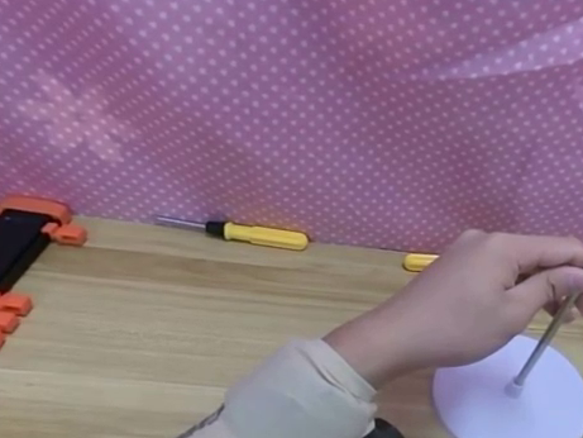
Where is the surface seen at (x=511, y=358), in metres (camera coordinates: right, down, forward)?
(0.177, 0.126, 0.464)

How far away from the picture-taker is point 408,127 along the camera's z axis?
47.9 centimetres

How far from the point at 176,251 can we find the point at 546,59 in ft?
1.198

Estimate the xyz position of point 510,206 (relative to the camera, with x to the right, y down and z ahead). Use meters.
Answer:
(0.188, -0.015, 0.506)

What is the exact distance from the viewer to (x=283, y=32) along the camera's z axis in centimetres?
45.1

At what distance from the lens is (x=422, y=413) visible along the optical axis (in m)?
0.439

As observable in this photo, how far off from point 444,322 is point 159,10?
293mm

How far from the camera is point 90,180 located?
593 mm

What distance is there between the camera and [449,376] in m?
0.458

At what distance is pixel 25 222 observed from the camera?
1.980 ft

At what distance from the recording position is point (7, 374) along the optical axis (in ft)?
1.622

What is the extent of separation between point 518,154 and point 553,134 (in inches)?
1.34

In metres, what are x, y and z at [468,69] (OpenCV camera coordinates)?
(0.120, -0.114, 0.414)

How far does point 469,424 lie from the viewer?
16.74 inches

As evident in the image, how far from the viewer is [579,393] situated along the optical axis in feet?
1.431
